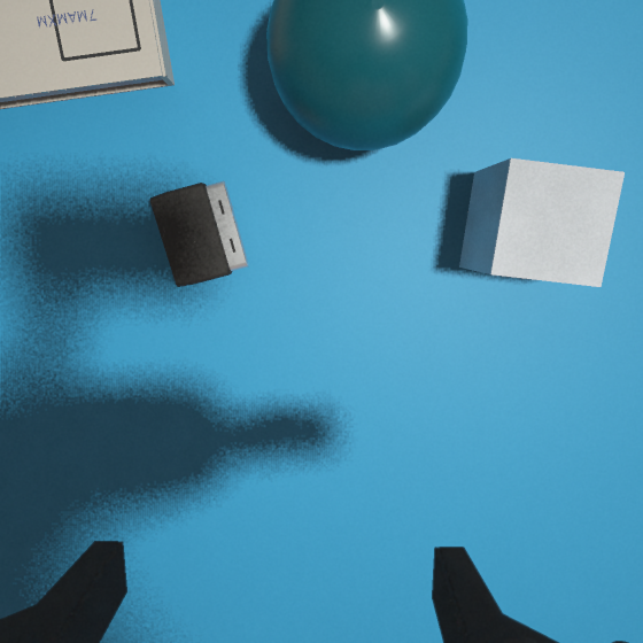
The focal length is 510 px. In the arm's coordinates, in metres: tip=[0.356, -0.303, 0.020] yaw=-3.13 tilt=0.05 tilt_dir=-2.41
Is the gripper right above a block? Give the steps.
Block: pixel (541, 221)
Spot straight below the gripper: (296, 399)
Gap right in the picture ≈ 0.076 m
Gap up in the picture ≈ 0.068 m
Picture right, in the arm's axes = (cos(yaw), sin(yaw)) = (cos(-3.13), sin(-3.13)) = (-1.000, -0.012)
Picture up, in the arm's axes = (-sin(yaw), cos(yaw)) = (0.012, -1.000)
Move = gap right * picture right + gap up * picture up = 0.076 * (-1.000, -0.012) + 0.068 * (0.012, -1.000) = (-0.075, -0.069) m
New position = tip + move = (0.356, -0.303) + (-0.075, -0.069) = (0.281, -0.372) m
Length of the move = sqrt((-0.075)^2 + (-0.069)^2) = 0.102 m
Lined up (within 0.02 m)? 0.102 >= 0.02, so no
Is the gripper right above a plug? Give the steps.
Plug: pixel (199, 232)
Spot straight below the gripper: (296, 399)
Gap right in the picture ≈ -0.034 m
Gap up in the picture ≈ 0.064 m
Picture right, in the arm's axes = (cos(yaw), sin(yaw)) = (cos(-3.13), sin(-3.13)) = (-1.000, -0.012)
Picture up, in the arm's axes = (-sin(yaw), cos(yaw)) = (0.012, -1.000)
Move = gap right * picture right + gap up * picture up = -0.034 * (-1.000, -0.012) + 0.064 * (0.012, -1.000) = (0.035, -0.064) m
New position = tip + move = (0.356, -0.303) + (0.035, -0.064) = (0.391, -0.367) m
Length of the move = sqrt(0.035^2 + (-0.064)^2) = 0.073 m
Lined up (within 0.02 m)? 0.073 >= 0.02, so no
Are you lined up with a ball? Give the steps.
Ball: pixel (365, 66)
Spot straight below the gripper: (296, 399)
Gap right in the picture ≈ 0.019 m
Gap up in the picture ≈ 0.106 m
Picture right, in the arm's axes = (cos(yaw), sin(yaw)) = (cos(-3.13), sin(-3.13)) = (-1.000, -0.012)
Picture up, in the arm's axes = (-sin(yaw), cos(yaw)) = (0.012, -1.000)
Move = gap right * picture right + gap up * picture up = 0.019 * (-1.000, -0.012) + 0.106 * (0.012, -1.000) = (-0.018, -0.106) m
New position = tip + move = (0.356, -0.303) + (-0.018, -0.106) = (0.338, -0.409) m
Length of the move = sqrt((-0.018)^2 + (-0.106)^2) = 0.108 m
Lined up (within 0.02 m)? 0.108 >= 0.02, so no
